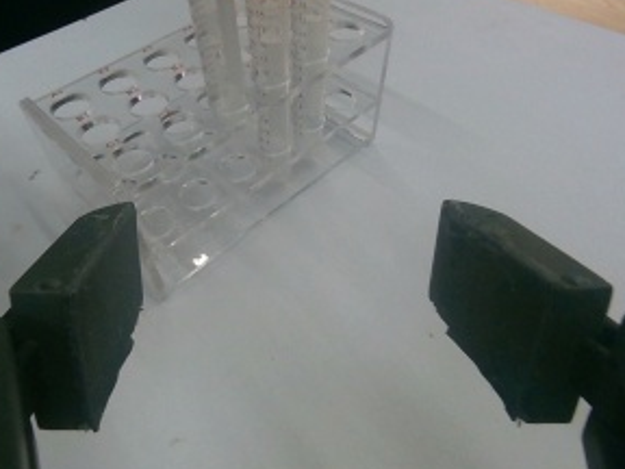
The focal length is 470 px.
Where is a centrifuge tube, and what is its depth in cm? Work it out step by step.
Position in the image: (218, 31)
Edge pixels: (200, 52), (240, 44)
Size in pixels = √((240 - 200)² + (52 - 44)²) = 41 px
True size ≈ 1.6 cm
Distance = focal length · true size / size in pixels = 470 · 1.6 / 41 = 18.3 cm
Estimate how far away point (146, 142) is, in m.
0.186
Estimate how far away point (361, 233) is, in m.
0.235
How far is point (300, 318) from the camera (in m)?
0.208
